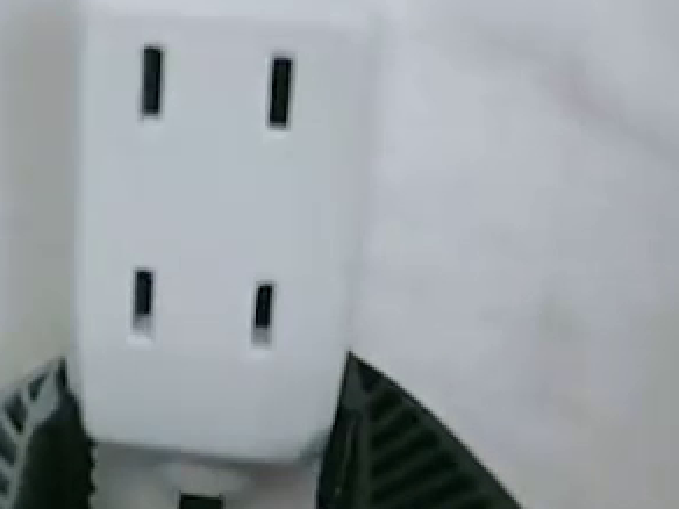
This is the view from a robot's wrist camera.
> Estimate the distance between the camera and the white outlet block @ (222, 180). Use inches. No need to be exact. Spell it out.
Four inches
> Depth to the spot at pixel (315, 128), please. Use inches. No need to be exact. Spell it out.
Four inches
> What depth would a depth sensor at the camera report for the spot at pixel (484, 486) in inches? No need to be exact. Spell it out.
Four inches
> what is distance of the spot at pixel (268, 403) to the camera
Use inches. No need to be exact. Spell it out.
Four inches
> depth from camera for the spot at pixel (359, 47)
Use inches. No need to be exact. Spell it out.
Four inches
